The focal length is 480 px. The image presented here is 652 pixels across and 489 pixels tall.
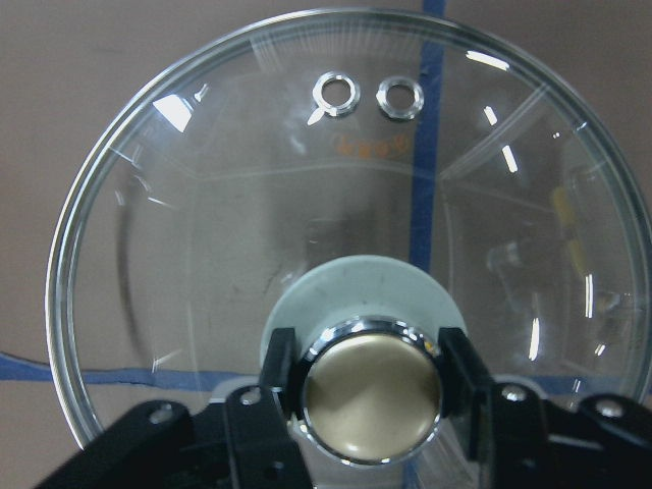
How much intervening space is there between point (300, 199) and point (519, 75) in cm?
10.7

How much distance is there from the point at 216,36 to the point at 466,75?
11.1cm

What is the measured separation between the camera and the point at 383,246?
0.730 feet

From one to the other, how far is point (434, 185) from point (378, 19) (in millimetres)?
75

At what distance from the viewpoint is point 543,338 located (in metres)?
0.228

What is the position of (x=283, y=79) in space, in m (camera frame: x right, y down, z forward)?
(-0.022, -0.071, 0.209)

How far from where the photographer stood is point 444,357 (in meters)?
0.136

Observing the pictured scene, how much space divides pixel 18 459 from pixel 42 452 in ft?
0.045

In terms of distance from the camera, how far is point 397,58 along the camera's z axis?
0.206 m

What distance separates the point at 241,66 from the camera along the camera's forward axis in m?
0.208

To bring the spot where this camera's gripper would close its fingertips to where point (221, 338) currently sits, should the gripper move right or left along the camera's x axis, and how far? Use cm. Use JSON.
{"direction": "left", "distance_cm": 6.6}

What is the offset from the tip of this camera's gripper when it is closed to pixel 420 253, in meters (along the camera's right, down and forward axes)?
(0.029, -0.034, 0.064)

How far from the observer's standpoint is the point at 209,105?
0.211 m

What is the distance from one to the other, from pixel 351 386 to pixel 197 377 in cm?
13.5

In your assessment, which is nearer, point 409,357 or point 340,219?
point 409,357

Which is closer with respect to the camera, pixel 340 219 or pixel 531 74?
pixel 531 74

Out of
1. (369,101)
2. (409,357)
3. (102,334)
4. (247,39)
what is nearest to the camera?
(409,357)

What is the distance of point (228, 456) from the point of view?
10.0 centimetres

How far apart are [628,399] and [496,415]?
0.101 ft

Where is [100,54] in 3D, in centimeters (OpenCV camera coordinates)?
(-10.5, -8.5, 21.3)

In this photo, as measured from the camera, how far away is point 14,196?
0.223 m

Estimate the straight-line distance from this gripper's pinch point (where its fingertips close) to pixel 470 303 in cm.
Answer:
8.6

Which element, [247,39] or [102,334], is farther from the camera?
[102,334]

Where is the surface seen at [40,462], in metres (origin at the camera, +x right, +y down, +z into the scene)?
(-0.151, 0.113, 0.244)

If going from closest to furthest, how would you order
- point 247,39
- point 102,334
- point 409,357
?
1. point 409,357
2. point 247,39
3. point 102,334

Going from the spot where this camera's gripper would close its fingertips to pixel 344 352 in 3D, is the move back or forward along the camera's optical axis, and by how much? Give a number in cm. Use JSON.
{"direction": "back", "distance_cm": 3.5}

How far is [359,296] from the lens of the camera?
5.70 inches
